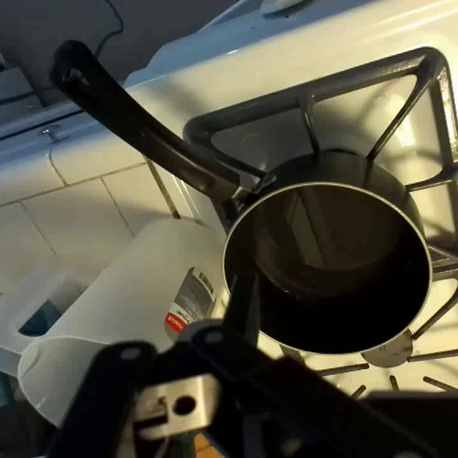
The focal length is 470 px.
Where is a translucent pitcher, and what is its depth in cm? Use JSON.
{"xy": [111, 305], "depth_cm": 38.5}
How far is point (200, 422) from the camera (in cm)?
11.5
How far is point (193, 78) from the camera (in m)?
0.446
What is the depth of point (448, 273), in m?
0.519
